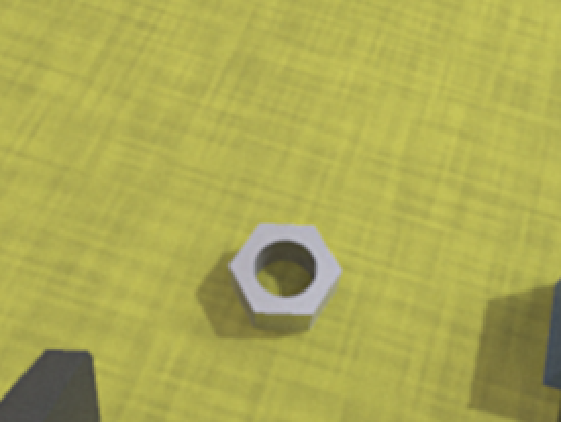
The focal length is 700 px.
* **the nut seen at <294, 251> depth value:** 14.7 centimeters.
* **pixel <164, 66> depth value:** 17.7 centimeters.
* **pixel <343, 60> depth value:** 18.0 centimeters.
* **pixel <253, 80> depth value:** 17.6 centimeters.
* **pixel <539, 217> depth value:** 16.0 centimeters.
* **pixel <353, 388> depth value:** 13.9 centimeters.
